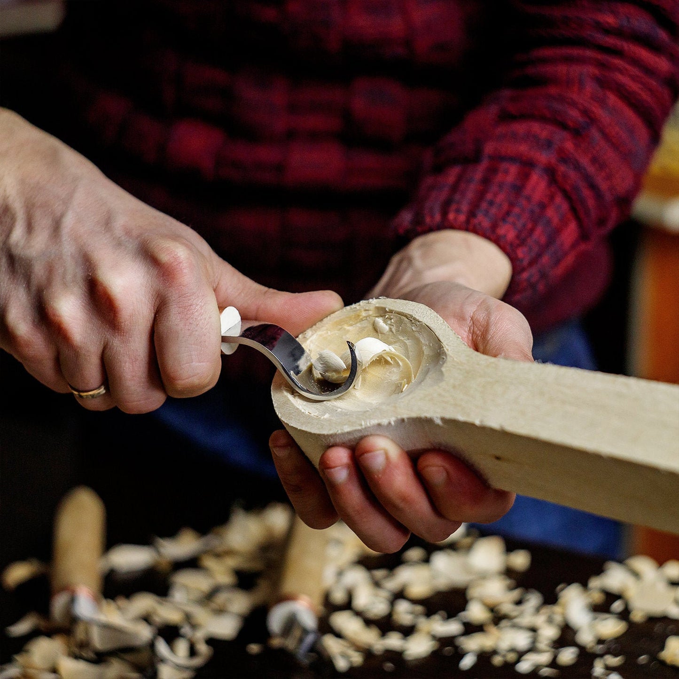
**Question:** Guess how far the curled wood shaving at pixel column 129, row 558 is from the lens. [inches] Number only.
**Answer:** 29.1

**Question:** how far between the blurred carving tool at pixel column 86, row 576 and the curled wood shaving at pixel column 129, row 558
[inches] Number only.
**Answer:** 1.8

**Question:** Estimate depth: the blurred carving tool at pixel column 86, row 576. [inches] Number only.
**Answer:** 27.5

